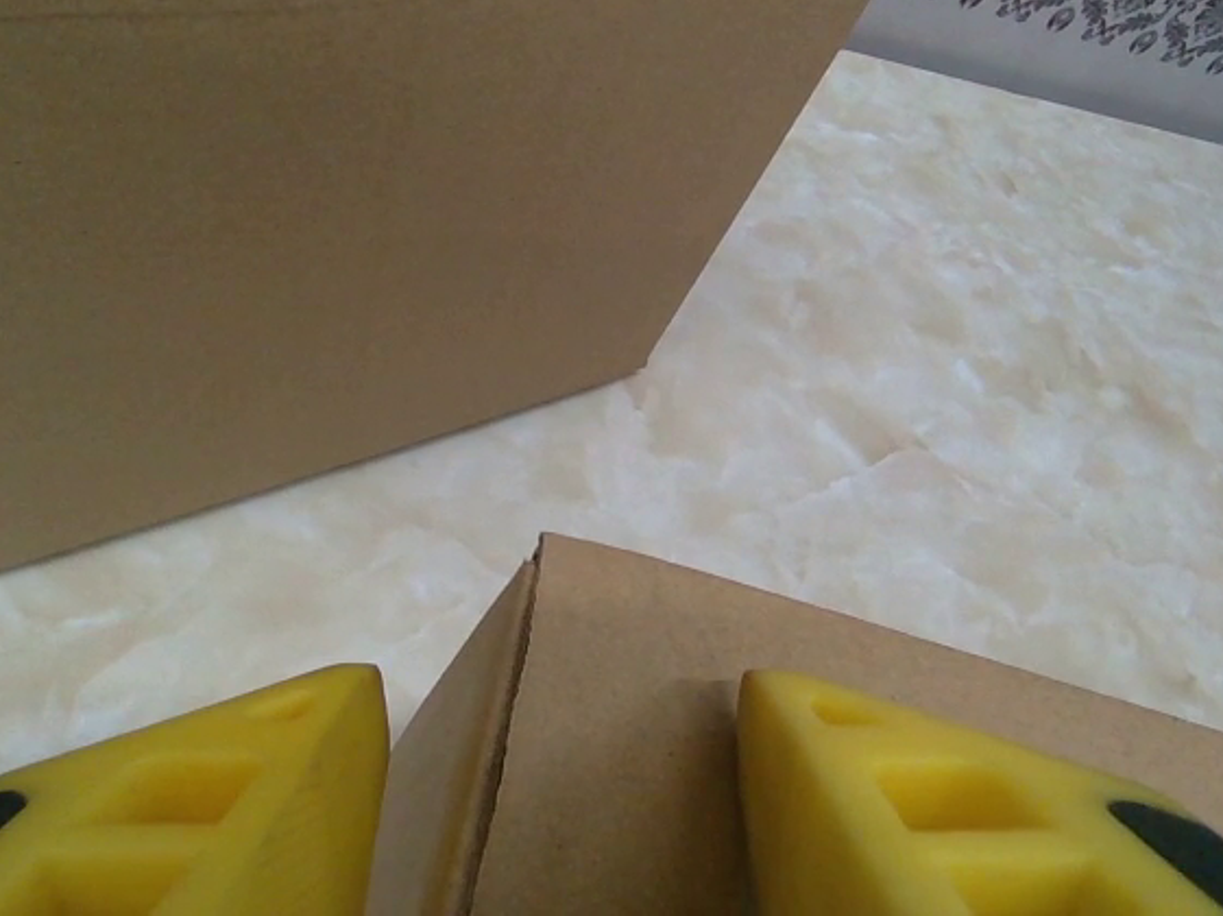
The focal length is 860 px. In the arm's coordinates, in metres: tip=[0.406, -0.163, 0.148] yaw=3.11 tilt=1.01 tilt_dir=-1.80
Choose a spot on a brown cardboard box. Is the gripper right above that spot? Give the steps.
Brown cardboard box: at (563, 773)
Where the gripper would land: (559, 713)
Gap right in the image ~ -0.001 m
Gap up in the image ~ -0.007 m
Image right, in the arm's axes = (cos(yaw), sin(yaw)) = (cos(3.11), sin(3.11)) = (-1.000, 0.032)
Image up, in the arm's axes = (-sin(yaw), cos(yaw)) = (-0.032, -1.000)
Move = gap right * image right + gap up * image up = -0.001 * (-1.000, 0.032) + (-0.007) * (-0.032, -1.000) = (0.001, 0.007) m
Goal = tip + move = (0.406, -0.163) + (0.001, 0.007) = (0.407, -0.156) m
Length of the move = sqrt(0.001**2 + 0.007**2) = 0.007 m
Lined up (within 0.02 m)? 0.007 < 0.02, so yes
